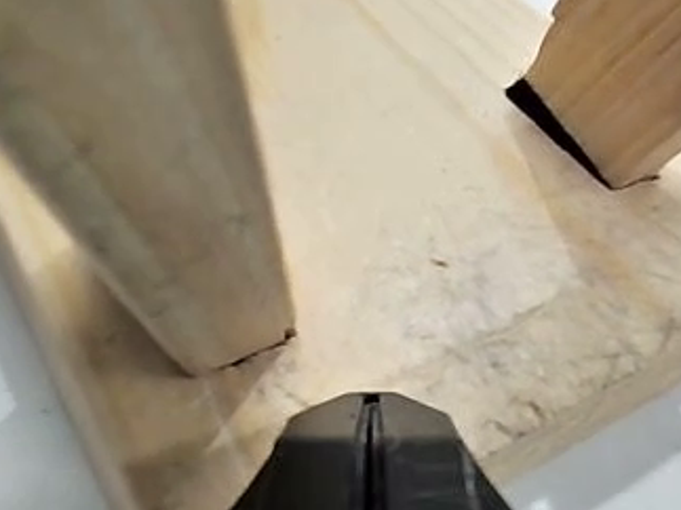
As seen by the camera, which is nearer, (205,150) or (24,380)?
(205,150)

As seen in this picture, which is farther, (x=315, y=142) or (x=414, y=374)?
(x=315, y=142)

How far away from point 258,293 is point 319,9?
108mm

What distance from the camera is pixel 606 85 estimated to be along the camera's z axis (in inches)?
5.64

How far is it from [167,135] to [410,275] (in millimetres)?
65

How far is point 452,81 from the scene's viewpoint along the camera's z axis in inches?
6.37

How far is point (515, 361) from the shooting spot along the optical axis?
4.28 inches

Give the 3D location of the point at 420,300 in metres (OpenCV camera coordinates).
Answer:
(0.015, 0.008, 0.116)

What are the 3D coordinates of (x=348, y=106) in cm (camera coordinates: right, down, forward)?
(0.2, -3.3, 15.2)

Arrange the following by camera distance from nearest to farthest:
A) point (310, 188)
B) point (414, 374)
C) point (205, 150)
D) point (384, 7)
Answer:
point (205, 150)
point (414, 374)
point (310, 188)
point (384, 7)

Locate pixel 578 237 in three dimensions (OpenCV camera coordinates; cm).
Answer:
(4.8, -0.3, 12.9)

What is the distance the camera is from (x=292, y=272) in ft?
0.389

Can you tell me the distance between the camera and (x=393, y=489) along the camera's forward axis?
0.067 meters

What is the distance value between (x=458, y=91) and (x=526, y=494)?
94 millimetres

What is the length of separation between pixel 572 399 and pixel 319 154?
72 millimetres

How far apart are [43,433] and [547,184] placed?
0.112 metres

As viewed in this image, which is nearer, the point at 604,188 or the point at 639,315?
the point at 639,315

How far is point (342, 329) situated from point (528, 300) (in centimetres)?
3.5

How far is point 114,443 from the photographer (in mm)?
93

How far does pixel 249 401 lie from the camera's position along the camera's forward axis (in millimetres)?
100

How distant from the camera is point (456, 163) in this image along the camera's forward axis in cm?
14.2

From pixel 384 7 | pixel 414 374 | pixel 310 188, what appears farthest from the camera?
pixel 384 7

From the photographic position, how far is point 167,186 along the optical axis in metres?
0.069
